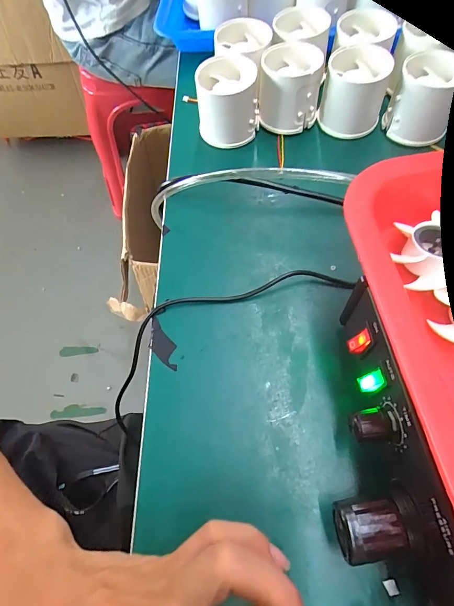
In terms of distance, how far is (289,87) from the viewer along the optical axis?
30.5 centimetres

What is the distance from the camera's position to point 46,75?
45.94 inches

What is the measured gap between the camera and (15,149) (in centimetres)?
147.3

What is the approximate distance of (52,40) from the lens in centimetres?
114.1

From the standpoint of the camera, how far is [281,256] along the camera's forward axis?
0.281m

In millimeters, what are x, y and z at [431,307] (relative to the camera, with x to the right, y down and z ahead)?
(100, 2, 179)

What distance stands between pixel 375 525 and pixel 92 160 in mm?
1537

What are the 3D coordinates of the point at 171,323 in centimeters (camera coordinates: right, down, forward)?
(-4.0, 1.5, 26.3)

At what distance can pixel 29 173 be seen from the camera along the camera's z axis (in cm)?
145.3

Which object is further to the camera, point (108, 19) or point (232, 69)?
point (108, 19)

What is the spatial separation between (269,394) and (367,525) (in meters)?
0.089

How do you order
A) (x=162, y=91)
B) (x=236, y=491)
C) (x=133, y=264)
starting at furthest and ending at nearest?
(x=162, y=91) → (x=133, y=264) → (x=236, y=491)

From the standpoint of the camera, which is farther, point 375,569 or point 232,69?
point 232,69

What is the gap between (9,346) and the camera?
1.057m

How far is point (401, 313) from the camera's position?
17.8 cm

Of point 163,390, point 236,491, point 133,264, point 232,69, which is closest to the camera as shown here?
point 236,491

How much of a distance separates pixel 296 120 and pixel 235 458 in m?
0.285

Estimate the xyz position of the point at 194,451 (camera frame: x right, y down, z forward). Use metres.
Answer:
(-0.020, 0.091, 0.224)

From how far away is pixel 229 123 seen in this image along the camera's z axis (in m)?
0.325

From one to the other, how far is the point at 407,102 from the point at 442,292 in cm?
21.4

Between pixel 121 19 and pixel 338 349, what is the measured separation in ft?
2.791

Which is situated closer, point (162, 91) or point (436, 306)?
point (436, 306)

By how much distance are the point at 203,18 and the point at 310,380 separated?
1.385 feet
